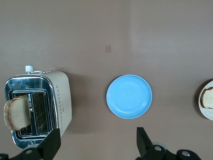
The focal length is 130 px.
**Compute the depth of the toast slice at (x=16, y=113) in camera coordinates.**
~14.7 inches

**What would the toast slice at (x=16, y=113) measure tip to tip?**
~3.8 inches

